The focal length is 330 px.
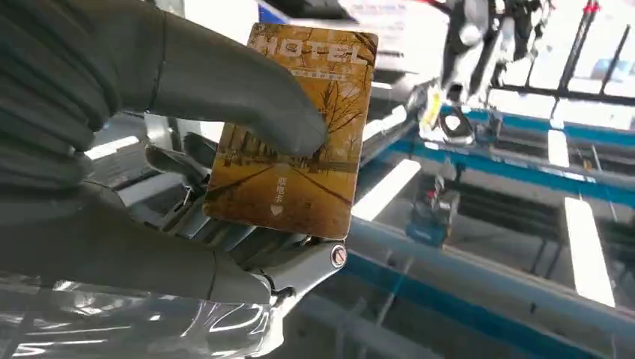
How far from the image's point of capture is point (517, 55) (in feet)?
11.476

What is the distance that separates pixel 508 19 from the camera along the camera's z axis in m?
3.450

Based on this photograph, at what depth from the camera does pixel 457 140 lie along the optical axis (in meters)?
2.003

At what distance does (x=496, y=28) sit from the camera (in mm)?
1638
